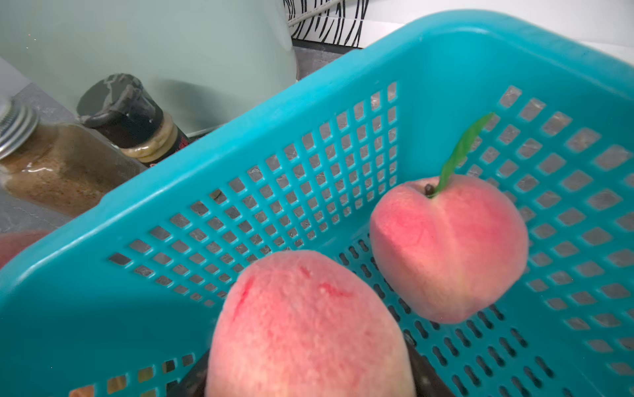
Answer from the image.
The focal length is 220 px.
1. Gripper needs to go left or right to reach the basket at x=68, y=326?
left
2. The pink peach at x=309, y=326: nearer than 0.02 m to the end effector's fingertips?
No.
